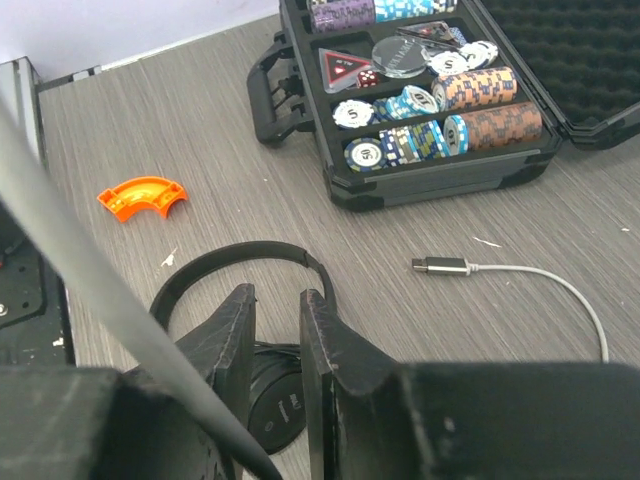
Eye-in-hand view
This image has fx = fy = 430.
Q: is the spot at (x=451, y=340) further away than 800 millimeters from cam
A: No.
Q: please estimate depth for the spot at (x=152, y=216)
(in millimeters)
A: 426 millimeters.
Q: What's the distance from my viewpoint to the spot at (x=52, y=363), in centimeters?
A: 34.6 centimeters.
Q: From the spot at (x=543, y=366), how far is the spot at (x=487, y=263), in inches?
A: 15.0 inches.
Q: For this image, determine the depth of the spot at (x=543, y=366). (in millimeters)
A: 36 millimeters.
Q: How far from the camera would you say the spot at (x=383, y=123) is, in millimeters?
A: 413 millimeters.
